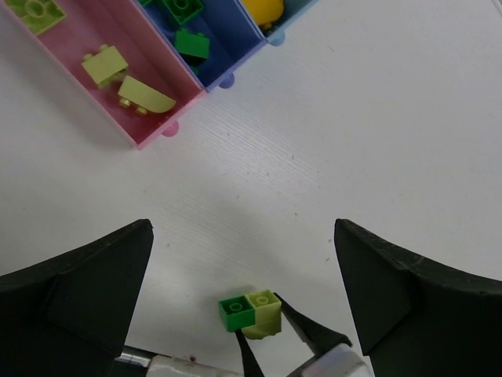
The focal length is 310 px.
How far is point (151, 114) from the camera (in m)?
0.302
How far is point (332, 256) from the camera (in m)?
0.432
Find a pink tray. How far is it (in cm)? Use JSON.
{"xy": [95, 23], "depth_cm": 27.8}
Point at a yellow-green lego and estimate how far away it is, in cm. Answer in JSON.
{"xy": [105, 67], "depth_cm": 25.7}
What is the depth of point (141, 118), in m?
0.303
